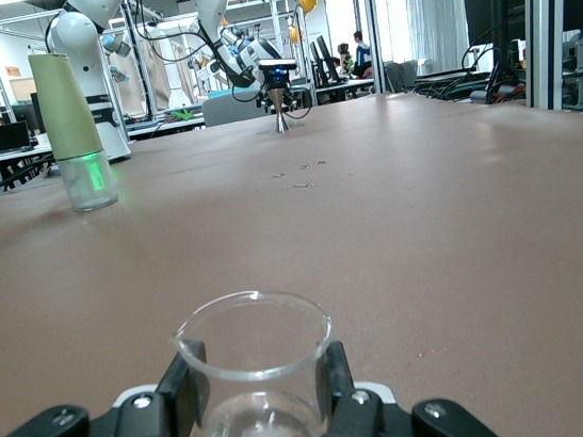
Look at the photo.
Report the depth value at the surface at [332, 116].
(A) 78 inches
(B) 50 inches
(B) 50 inches

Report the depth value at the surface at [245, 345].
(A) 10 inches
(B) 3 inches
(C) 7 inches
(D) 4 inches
(C) 7 inches

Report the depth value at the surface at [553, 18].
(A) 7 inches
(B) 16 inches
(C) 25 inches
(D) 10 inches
(C) 25 inches

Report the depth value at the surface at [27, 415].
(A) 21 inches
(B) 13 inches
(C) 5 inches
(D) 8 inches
(D) 8 inches

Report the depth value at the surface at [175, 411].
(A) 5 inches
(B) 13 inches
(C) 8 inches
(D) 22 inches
(A) 5 inches

